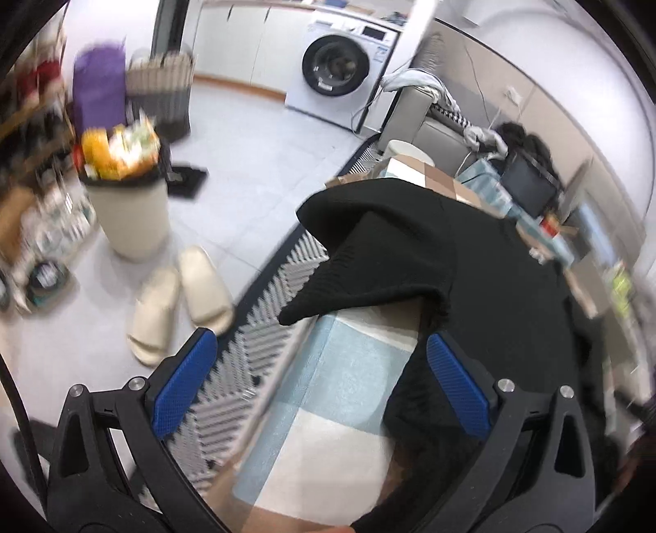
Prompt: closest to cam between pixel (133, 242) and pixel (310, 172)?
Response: The closer one is pixel (133, 242).

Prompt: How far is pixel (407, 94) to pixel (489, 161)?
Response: 0.74 metres

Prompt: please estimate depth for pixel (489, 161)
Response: Around 1.37 metres.

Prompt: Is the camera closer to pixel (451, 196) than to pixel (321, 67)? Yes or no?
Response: yes

